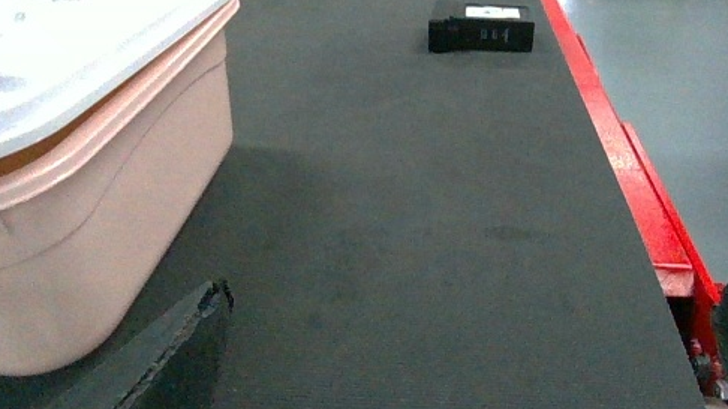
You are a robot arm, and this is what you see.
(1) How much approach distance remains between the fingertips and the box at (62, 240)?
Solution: 15.5 cm
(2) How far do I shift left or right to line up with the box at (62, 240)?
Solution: 18.5 cm to the left
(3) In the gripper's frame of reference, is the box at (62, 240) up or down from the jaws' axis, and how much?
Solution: 10.9 cm down
